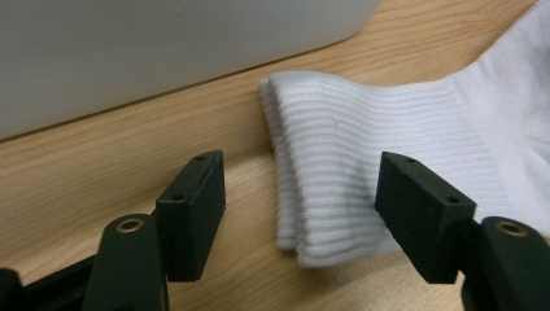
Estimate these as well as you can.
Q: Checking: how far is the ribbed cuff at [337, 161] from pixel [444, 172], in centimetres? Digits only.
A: 8
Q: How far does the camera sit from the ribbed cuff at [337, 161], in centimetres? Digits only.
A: 14
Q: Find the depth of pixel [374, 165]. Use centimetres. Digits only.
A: 16
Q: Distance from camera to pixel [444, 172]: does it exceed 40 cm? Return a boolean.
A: false
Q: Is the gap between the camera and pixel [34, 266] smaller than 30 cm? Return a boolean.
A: true
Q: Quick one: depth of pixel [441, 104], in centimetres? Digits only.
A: 20
